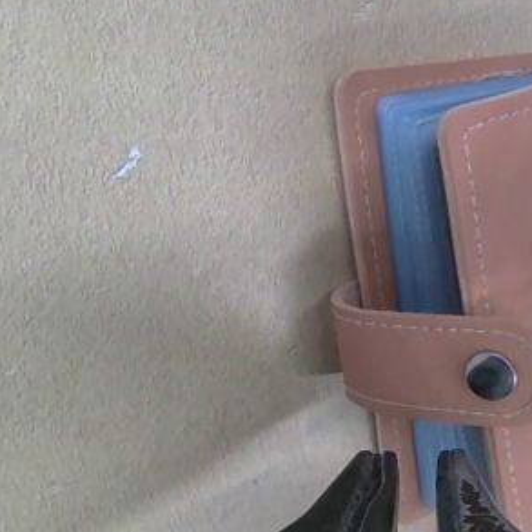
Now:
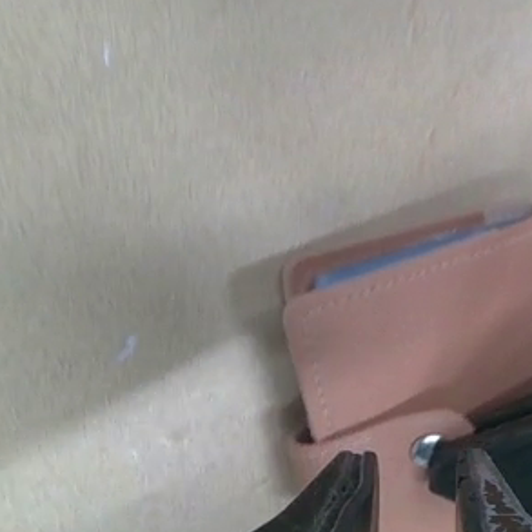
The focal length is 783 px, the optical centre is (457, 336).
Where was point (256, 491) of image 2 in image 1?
[285, 359]
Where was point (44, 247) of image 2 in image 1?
[25, 20]
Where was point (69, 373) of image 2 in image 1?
[60, 185]
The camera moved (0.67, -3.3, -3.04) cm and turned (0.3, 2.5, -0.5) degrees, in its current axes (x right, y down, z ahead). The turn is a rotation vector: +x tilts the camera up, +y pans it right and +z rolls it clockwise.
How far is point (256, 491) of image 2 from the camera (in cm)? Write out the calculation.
In image 1: (285, 359)
Lens distortion: small
Without the rotation = (285, 359) rotated by (-0.3, -2.5, 0.5) degrees = (249, 362)
Parallax in y = 362 − 491 = -129 px
Pixels from centre = 362 − 336 = 26 px
Depth = (focal length × move down − pixels from centre × move ahead) ÷ parallax = (783 × (-3.3) − 26 × (-3.04)) ÷ (-129) = (-2583.9 − (-79.04)) ÷ (-129) = -2504.86 ÷ (-129) = 19.4 cm
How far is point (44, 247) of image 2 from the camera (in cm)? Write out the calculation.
In image 1: (25, 20)
Lens distortion: small
Without the rotation = (25, 20) rotated by (-0.3, -2.5, 0.5) degrees = (-17, 13)
Parallax in y = 13 − 247 = -234 px
Pixels from centre = 13 − 336 = -323 px
Depth = (focal length × move down − pixels from centre × move ahead) ÷ parallax = (783 × (-3.3) − (-323) × (-3.04)) ÷ (-234) = (-2583.9 − 981.92) ÷ (-234) = -3565.82 ÷ (-234) = 15.2 cm
